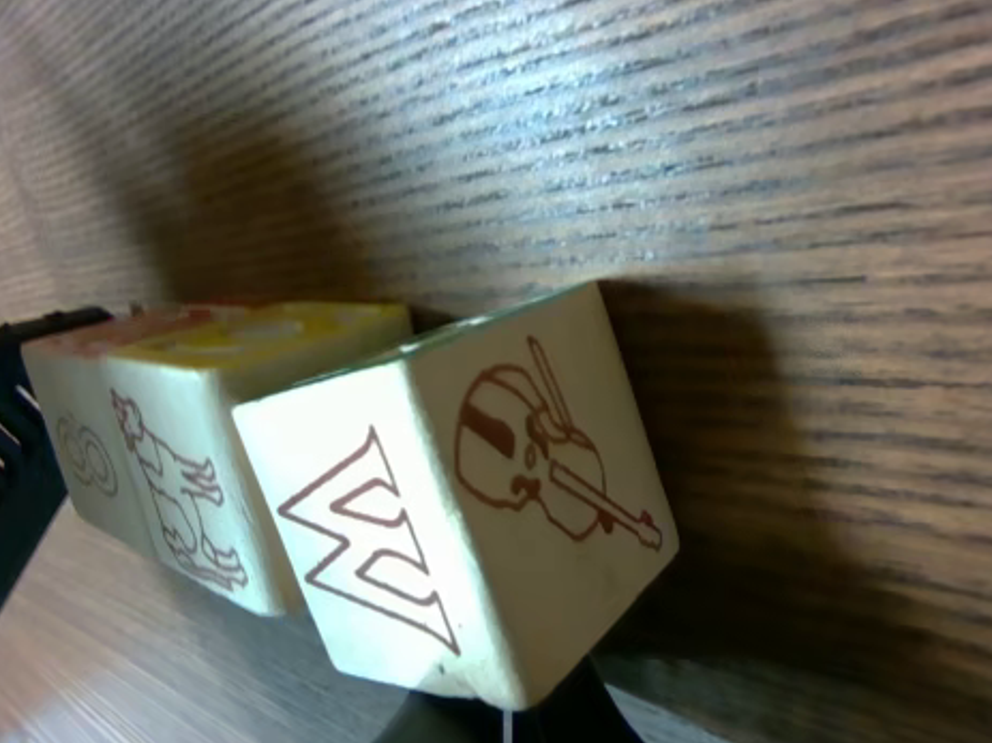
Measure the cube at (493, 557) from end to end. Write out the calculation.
Real span ≈ 3.2 cm
Opposite edges: (412, 342), (545, 695)
Apparent span = √((545 − 412)² + (695 − 342)²) = 377 px
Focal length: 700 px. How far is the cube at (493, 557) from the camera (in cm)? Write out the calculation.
Distance = focal length × real span ÷ apparent span = 700 × 3.2 ÷ 377 = 5.9 cm
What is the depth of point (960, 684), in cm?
6.3
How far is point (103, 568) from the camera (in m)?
0.22
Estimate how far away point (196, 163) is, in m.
0.11
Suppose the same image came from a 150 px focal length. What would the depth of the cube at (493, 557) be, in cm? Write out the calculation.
Distance = focal length × real span ÷ apparent span = 150 × 3.2 ÷ 377 = 1.3 cm
